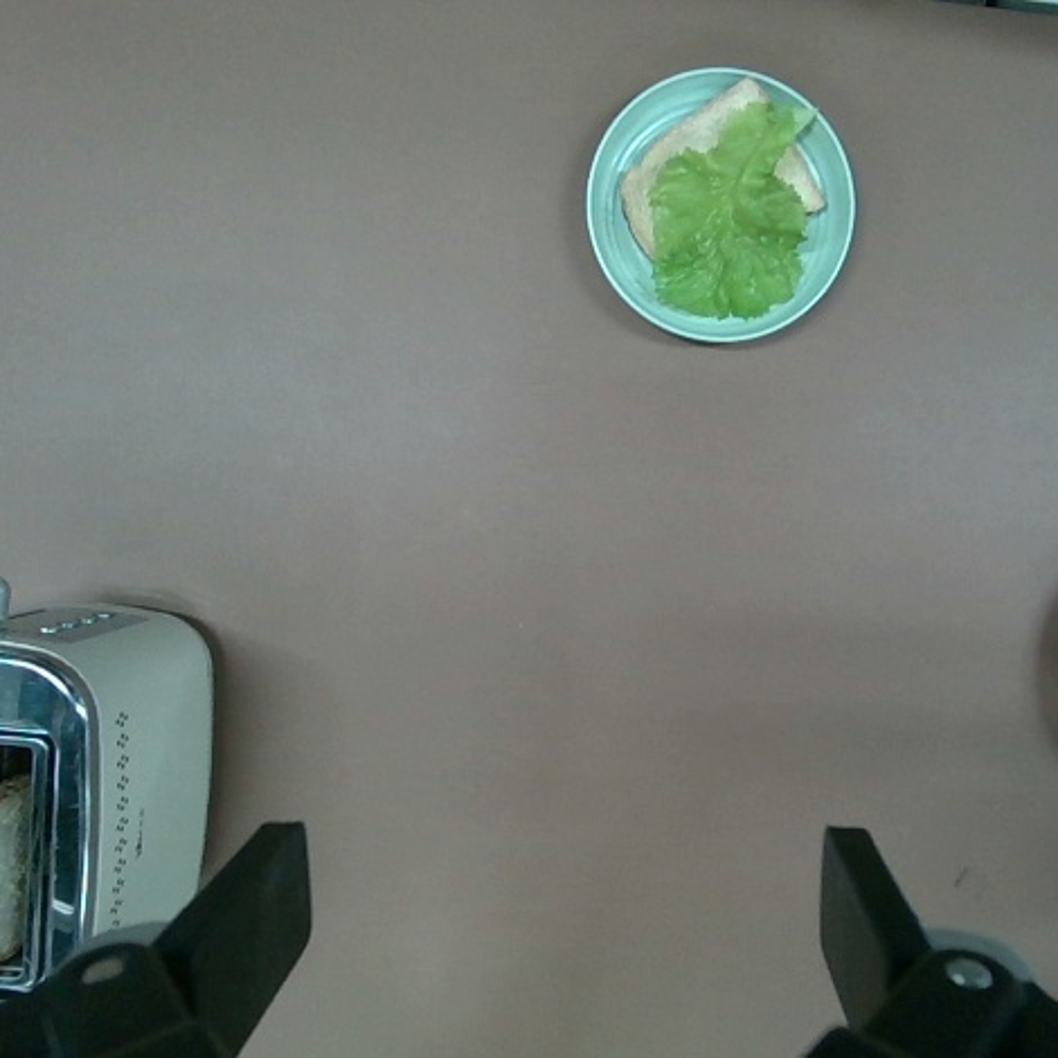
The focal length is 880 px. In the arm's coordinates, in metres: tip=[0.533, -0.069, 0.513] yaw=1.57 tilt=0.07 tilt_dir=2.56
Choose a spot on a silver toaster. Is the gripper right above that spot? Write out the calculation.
Silver toaster: pixel (84, 698)
Going straight down, the gripper lands at: (582, 611)
Gap right in the picture ≈ -0.286 m
Gap up in the picture ≈ -0.027 m
Picture right, in the arm's axes = (cos(yaw), sin(yaw)) = (cos(1.57), sin(1.57)) = (0.001, 1.000)
Picture up, in the arm's axes = (-sin(yaw), cos(yaw)) = (-1.000, 0.001)
Move = gap right · picture right + gap up · picture up = -0.286 · (0.001, 1.000) + (-0.027) · (-1.000, 0.001) = (0.027, -0.286) m
New position = tip + move = (0.533, -0.069) + (0.027, -0.286) = (0.560, -0.355) m
Distance to move = √(0.027² + (-0.286)²) = 0.287 m
Lined up (within 0.02 m)? 0.287 ≥ 0.02, so no
